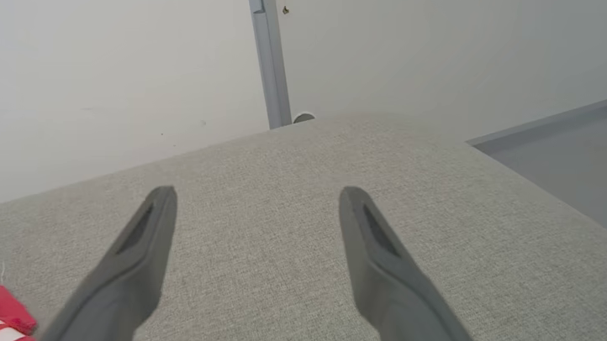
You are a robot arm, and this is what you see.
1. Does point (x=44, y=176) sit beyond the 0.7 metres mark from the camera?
no
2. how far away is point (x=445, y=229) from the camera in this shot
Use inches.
11.6 inches from the camera.
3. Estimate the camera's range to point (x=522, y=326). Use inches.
Roughly 9.1 inches.
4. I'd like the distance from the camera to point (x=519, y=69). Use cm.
The camera is 85.7 centimetres from point (x=519, y=69).
